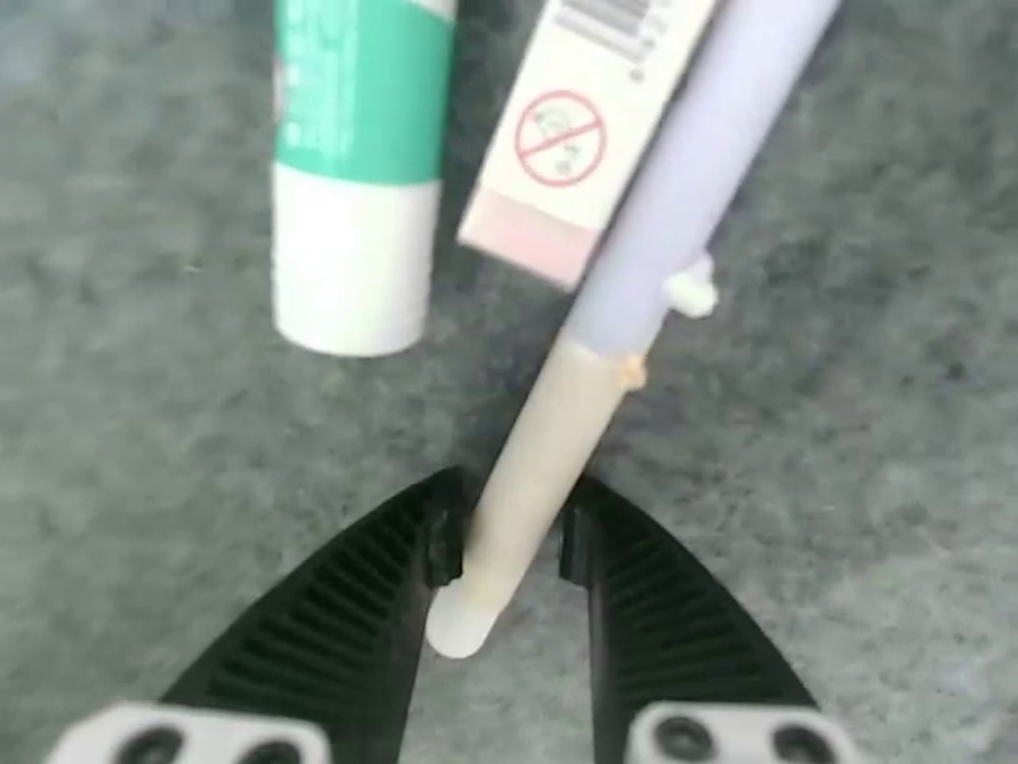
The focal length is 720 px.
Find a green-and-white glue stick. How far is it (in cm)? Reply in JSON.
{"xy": [355, 159], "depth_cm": 8.2}
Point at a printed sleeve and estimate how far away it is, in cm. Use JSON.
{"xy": [589, 128], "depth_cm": 8.1}
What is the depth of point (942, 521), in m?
0.120
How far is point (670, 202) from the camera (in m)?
0.091
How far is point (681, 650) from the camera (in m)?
0.089
